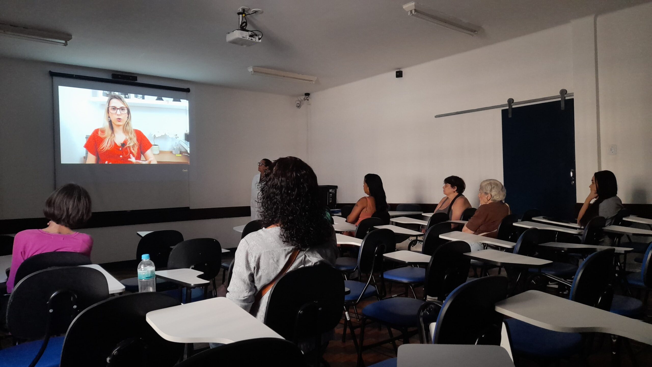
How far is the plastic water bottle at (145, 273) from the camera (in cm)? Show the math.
Edge pixels: (145, 253), (147, 292)
Physical size ≈ 22.5 cm
Size in pixels = √((147 − 145)² + (292 − 253)²) = 39 px
Focal length ≈ 400 px
Distance from the camera = focal length × physical size ÷ size in pixels = 400 × 22.5 ÷ 39 = 230.8 cm
